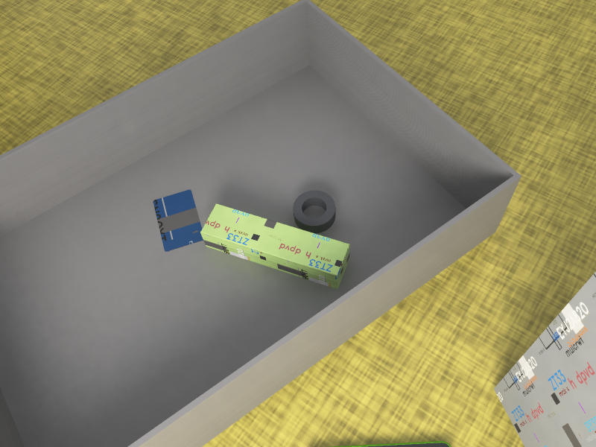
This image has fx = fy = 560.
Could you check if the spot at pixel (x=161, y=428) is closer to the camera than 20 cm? No.
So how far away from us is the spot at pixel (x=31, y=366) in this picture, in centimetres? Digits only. 65.2
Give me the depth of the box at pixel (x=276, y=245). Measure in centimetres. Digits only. 67.3
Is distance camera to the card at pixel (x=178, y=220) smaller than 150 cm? Yes.
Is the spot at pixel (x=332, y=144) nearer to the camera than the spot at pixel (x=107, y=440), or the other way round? spot at pixel (x=107, y=440)
